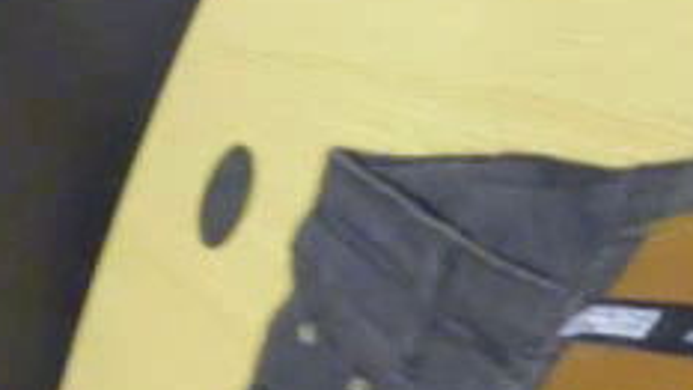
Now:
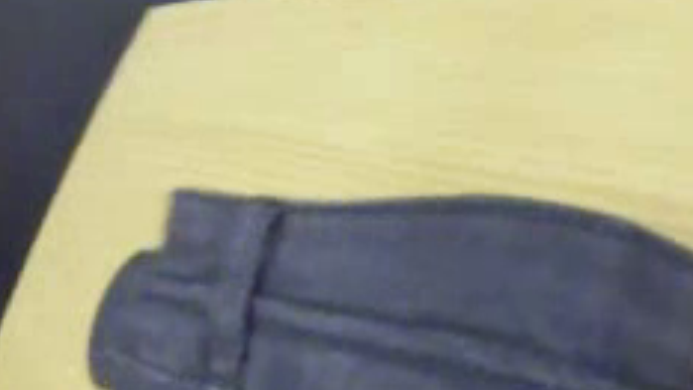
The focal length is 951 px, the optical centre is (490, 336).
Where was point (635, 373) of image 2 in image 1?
[532, 208]
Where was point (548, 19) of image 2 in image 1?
out of view
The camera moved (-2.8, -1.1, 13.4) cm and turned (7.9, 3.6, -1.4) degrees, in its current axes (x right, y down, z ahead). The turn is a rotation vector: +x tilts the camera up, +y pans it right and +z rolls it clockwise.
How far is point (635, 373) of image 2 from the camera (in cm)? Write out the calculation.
Same point in image 1: (532, 208)
Lens distortion: too large to triangulate
Estimated depth ≈ 15.2 cm
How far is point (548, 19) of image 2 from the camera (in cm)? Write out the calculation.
Same point in image 1: out of view, so can't triangulate
Estimated depth ≈ 22.3 cm
